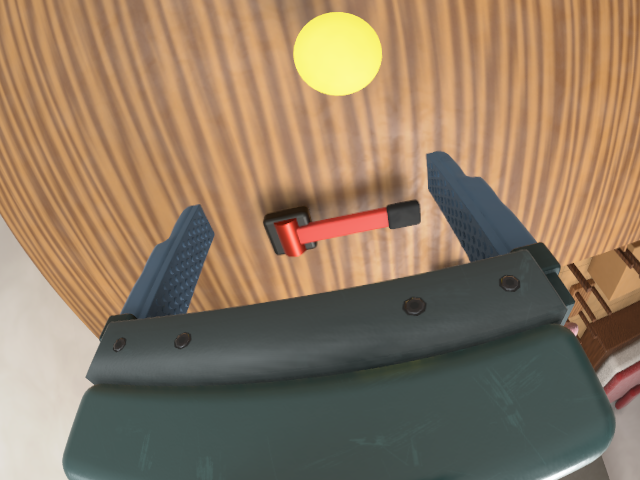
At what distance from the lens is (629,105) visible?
0.36 metres

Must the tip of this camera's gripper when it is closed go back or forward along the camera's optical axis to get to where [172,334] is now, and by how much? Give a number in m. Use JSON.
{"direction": "back", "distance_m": 0.084}

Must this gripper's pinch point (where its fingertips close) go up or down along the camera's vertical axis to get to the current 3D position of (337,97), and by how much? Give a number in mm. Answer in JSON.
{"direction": "up", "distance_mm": 166}

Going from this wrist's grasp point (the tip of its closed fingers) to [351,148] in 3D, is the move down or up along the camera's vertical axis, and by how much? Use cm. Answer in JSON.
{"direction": "up", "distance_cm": 10.8}

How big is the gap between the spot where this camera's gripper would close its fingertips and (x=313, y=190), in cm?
33.2

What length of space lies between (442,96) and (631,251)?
178.5 centimetres

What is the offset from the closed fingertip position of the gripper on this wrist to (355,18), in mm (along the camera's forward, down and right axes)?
(70, -162, 33)

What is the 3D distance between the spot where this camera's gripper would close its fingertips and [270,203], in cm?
34.9

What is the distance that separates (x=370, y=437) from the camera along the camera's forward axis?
41mm

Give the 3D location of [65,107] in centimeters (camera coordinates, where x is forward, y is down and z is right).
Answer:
(36.4, -21.0, -40.3)

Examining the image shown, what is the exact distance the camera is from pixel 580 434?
3.0cm

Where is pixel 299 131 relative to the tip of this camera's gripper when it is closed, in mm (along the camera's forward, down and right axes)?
(271, -127, -25)

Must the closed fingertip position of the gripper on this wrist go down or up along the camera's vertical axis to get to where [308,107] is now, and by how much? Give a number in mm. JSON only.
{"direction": "up", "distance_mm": 155}

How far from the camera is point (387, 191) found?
483 mm

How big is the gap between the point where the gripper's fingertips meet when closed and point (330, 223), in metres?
0.31

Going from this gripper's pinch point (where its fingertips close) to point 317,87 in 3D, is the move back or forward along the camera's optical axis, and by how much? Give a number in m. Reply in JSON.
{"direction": "forward", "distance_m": 0.107}

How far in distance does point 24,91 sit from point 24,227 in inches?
12.45

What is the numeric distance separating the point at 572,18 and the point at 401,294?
1.821ft

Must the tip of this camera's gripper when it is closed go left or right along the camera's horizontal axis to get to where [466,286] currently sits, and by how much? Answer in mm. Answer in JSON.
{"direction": "right", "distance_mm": 33}

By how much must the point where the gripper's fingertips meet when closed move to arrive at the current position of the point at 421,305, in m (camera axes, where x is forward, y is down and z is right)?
(-0.093, 0.034, 0.023)
